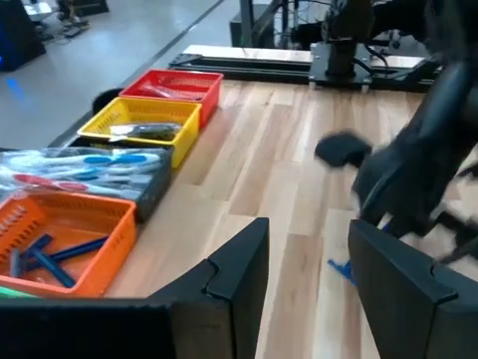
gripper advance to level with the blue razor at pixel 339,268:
0.209 meters.
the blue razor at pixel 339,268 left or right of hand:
Right.
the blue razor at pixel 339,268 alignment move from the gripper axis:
Right: 0.054 meters, down: 0.157 meters.
